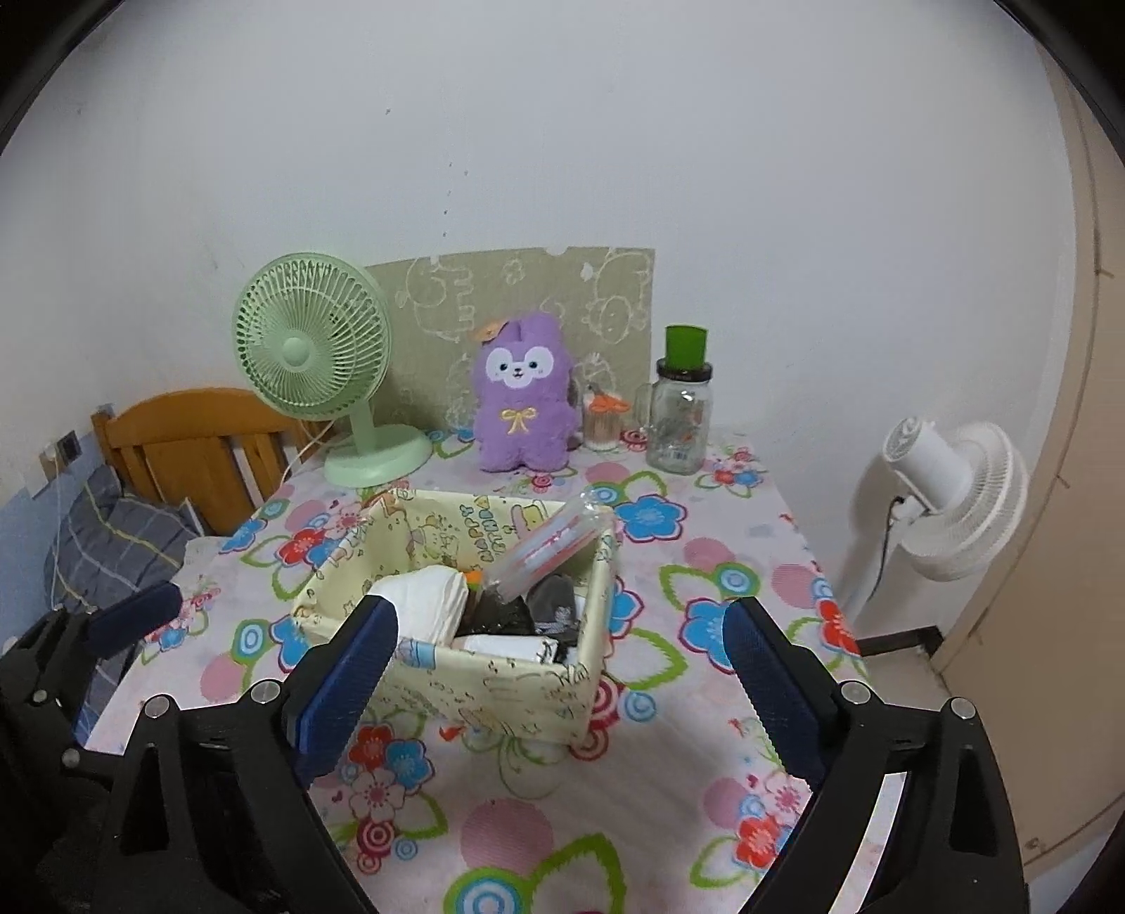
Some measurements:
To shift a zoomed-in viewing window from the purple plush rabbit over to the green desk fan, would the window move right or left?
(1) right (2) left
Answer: (2) left
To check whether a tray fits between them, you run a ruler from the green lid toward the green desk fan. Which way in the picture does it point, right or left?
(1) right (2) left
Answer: (2) left
